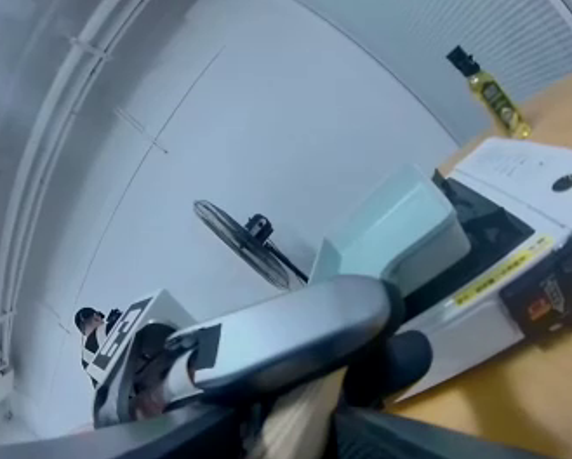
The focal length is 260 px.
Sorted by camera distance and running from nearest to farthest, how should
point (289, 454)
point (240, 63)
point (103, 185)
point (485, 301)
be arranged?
point (289, 454), point (485, 301), point (240, 63), point (103, 185)

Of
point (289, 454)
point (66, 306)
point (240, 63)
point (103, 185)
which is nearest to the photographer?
point (289, 454)

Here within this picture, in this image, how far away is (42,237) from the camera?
2196 mm

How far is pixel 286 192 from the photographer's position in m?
1.808

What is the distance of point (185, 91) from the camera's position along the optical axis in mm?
1820

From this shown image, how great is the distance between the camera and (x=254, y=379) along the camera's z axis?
0.233 feet

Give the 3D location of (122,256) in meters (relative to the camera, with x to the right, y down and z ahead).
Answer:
(-1.432, 0.199, 2.078)

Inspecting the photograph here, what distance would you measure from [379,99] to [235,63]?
100.2 cm

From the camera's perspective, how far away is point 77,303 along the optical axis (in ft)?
7.441

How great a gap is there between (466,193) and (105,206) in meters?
2.503

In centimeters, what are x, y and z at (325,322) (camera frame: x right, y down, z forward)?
(1.1, 2.6, 7.0)

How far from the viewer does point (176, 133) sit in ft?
6.152

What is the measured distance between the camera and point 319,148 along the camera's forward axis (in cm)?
171.9

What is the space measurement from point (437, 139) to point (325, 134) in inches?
28.10

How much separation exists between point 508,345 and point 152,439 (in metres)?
0.234

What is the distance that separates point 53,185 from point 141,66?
54.53 inches

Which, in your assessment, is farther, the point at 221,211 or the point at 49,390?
the point at 49,390

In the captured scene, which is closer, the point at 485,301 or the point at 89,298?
the point at 485,301

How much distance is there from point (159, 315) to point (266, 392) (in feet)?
0.307

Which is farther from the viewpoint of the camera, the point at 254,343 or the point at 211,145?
the point at 211,145

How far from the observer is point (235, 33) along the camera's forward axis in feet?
5.542

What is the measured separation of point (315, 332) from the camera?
0.069 metres

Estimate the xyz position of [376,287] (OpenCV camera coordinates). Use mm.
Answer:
(26, 16, 73)
